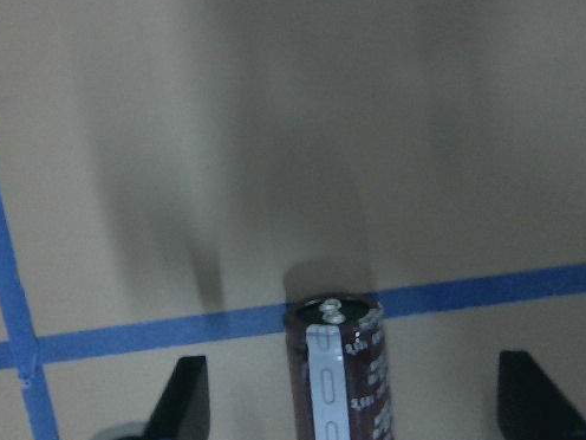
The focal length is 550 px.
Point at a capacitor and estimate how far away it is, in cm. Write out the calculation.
Pixel: (333, 330)
Edge pixels: (292, 382), (387, 373)
Apparent size = sqrt((387 - 292)^2 + (382 - 373)^2) = 95 px
Real size: about 3.1 cm
Distance from the camera = focal length * real size / apparent size = 550 * 3.1 / 95 = 17.9 cm
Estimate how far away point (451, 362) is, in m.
0.185
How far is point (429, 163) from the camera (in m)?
0.177
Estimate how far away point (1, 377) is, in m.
0.195
